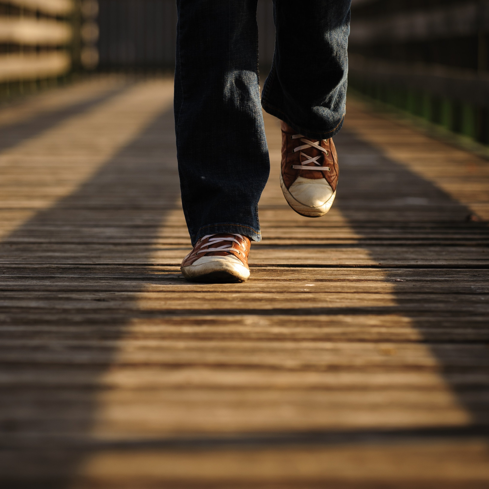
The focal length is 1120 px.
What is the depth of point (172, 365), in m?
1.437
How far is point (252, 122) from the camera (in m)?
1.874
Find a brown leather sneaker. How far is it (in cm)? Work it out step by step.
Pixel: (307, 172)
Edge pixels: (282, 120), (317, 216)
Span in the image = √((317 − 282)² + (216 − 120)²) = 102 px
True span ≈ 17.9 cm
Depth = focal length × true span / span in the image = 1120 × 17.9 / 102 = 196.5 cm
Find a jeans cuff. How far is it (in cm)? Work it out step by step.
Pixel: (298, 129)
Edge pixels: (261, 105), (335, 135)
Span in the image = √((335 − 261)² + (135 − 105)²) = 80 px
True span ≈ 14.1 cm
Depth = focal length × true span / span in the image = 1120 × 14.1 / 80 = 197.4 cm
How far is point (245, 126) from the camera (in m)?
1.871
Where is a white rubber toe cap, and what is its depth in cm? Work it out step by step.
Pixel: (216, 268)
Edge pixels: (180, 269), (247, 268)
Span in the image = √((247 − 180)² + (269 − 268)²) = 67 px
True span ≈ 10.6 cm
Depth = focal length × true span / span in the image = 1120 × 10.6 / 67 = 177.2 cm
